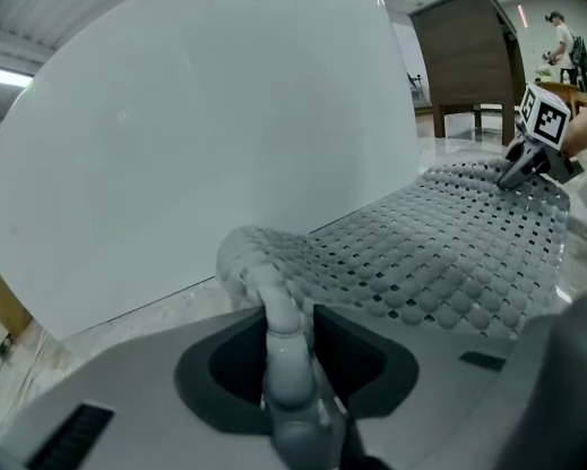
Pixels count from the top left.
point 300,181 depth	29.8 cm.
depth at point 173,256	27.8 cm.
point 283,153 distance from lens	26.7 cm.
